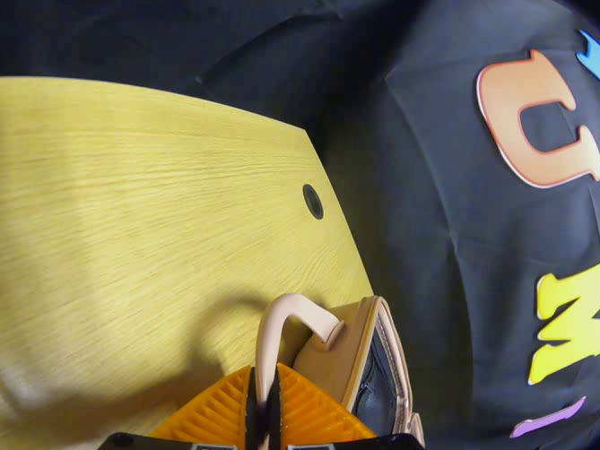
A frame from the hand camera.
**the depth at point (108, 137)? Round it.**
14 centimetres.

**how far is it point (108, 137) to the table at (58, 218)
Round it.**
7 centimetres.

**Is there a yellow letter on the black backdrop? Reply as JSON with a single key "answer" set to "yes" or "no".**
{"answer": "yes"}

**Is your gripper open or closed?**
closed, around a strap

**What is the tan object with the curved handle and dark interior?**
a handbag

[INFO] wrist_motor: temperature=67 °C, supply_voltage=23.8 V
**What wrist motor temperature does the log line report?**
The log reports a wrist motor temperature of 67 °C.

